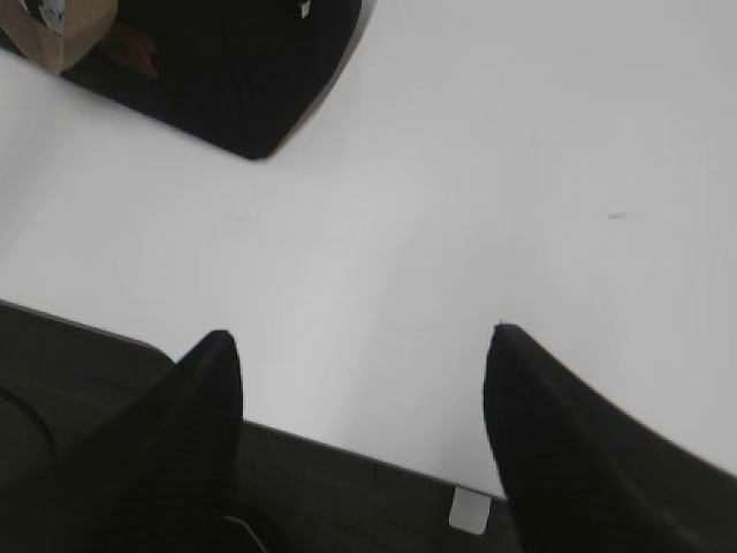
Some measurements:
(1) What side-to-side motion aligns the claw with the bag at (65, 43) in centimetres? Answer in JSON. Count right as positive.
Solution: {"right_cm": -15.6}
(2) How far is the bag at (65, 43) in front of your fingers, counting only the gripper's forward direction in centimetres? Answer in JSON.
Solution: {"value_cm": 22.9}
